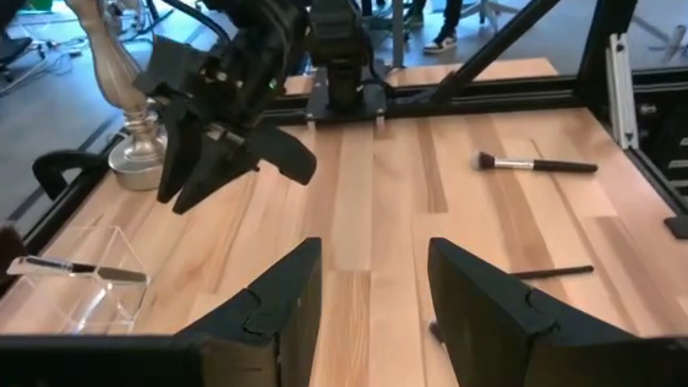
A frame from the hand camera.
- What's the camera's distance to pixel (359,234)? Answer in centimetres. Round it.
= 45
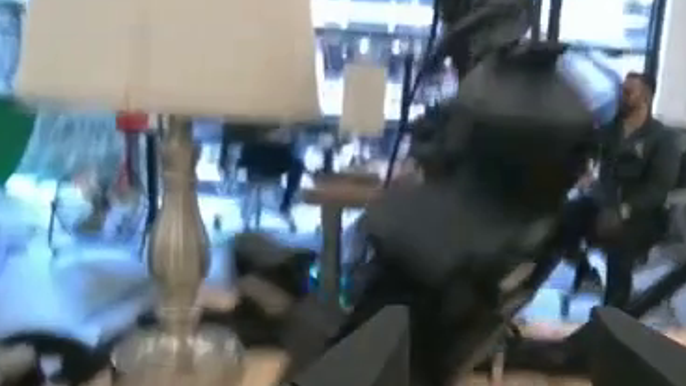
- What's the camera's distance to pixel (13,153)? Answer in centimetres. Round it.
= 445
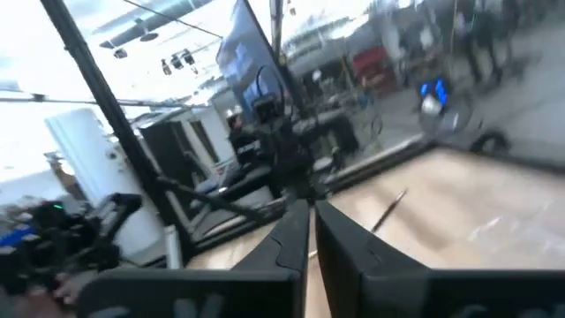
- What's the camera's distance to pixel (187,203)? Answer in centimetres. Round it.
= 78
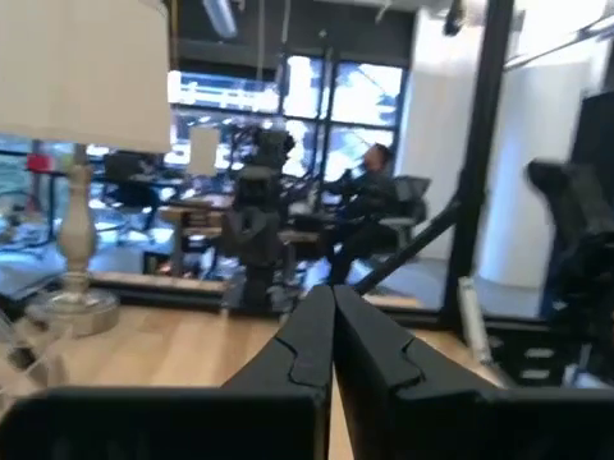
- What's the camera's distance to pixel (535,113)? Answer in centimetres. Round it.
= 378
